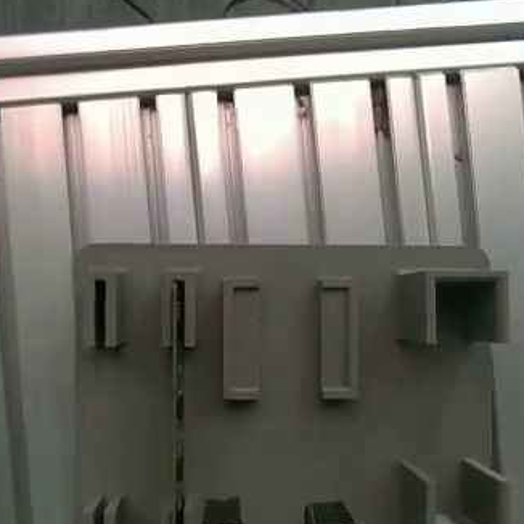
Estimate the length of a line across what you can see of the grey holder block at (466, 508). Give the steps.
Real size ≈ 4.8 cm
Edge pixels: (401, 510), (507, 507)
Apparent size = sqrt((507 - 401)^2 + (510 - 507)^2) = 106 px
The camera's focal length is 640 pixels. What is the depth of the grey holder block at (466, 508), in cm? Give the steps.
Depth = focal length * real size / apparent size = 640 * 4.8 / 106 = 29.0 cm
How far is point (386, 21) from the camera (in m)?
0.328
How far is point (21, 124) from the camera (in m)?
0.323
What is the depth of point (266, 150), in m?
0.326
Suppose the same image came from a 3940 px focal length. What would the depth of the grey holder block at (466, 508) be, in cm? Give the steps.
Depth = focal length * real size / apparent size = 3940 * 4.8 / 106 = 178.4 cm
